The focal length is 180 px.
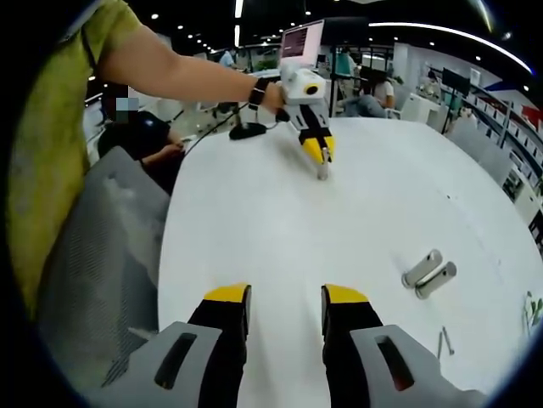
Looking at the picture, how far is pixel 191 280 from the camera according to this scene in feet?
0.654

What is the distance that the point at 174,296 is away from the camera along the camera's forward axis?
181mm

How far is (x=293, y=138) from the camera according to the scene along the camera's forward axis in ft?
1.529

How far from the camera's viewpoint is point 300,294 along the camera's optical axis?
7.32 inches

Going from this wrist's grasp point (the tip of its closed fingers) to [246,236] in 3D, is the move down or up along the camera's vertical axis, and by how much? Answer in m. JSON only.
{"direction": "up", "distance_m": 0.022}

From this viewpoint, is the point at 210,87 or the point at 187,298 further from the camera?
the point at 210,87

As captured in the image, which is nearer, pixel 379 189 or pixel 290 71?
pixel 290 71

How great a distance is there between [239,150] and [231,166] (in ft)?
0.239

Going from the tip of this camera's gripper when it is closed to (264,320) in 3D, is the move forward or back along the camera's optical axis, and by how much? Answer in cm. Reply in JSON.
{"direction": "forward", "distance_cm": 4.1}

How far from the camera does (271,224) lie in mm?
259

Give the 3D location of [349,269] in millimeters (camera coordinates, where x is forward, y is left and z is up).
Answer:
(204, -87, -76)

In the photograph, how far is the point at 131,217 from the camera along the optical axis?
0.717 feet

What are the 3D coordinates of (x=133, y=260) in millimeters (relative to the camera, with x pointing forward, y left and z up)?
(194, 216, -78)

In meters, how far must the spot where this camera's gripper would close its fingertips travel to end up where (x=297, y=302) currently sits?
0.070

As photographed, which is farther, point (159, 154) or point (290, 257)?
point (159, 154)

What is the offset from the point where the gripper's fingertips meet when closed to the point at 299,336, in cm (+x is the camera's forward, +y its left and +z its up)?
(2.6, -1.6, -7.1)

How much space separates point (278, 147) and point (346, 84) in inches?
86.39

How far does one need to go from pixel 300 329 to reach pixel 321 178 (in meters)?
0.256

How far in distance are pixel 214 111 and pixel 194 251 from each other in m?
3.142

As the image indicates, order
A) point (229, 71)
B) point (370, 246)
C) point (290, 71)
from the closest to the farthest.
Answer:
point (370, 246), point (290, 71), point (229, 71)

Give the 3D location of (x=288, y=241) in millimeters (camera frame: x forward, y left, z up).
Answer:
(238, -12, -45)

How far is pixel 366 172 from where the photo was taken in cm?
34.4

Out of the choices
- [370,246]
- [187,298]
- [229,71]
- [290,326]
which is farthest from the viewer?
[229,71]

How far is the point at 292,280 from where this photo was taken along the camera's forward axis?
199 millimetres

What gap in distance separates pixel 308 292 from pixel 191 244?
175 millimetres

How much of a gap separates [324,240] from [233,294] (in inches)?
6.59

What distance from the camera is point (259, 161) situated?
1.268 ft
